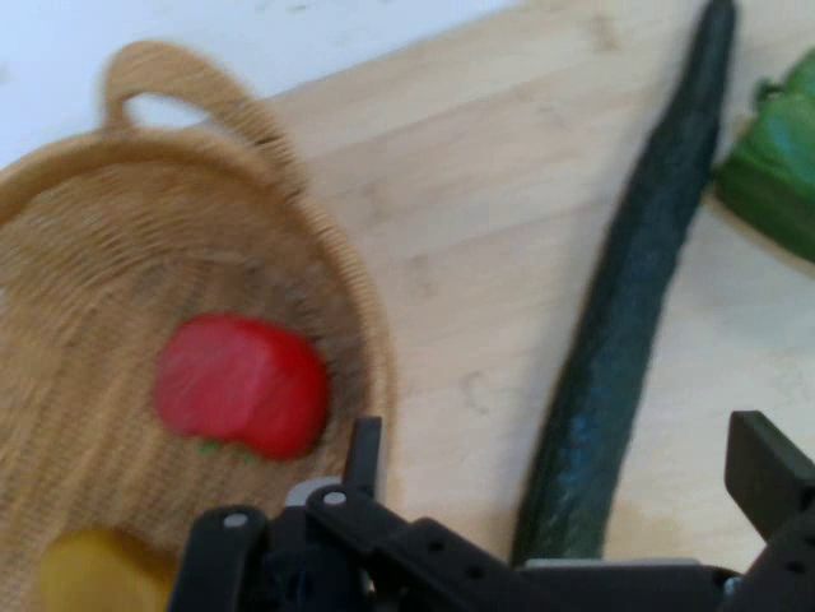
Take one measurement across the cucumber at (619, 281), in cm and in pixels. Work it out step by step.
Physical size ≈ 3.3 cm
Edges: (594, 274), (665, 294)
Size in the image = √((665 − 594)² + (294 − 274)²) = 74 px
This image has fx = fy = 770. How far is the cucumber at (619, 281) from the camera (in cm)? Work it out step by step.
Distance = focal length × physical size / size in the image = 770 × 3.3 / 74 = 34.3 cm
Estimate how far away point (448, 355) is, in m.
0.391
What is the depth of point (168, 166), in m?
0.389
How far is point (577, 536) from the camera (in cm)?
32.9
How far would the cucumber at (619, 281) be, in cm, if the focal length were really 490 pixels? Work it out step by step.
Distance = focal length × physical size / size in the image = 490 × 3.3 / 74 = 21.9 cm
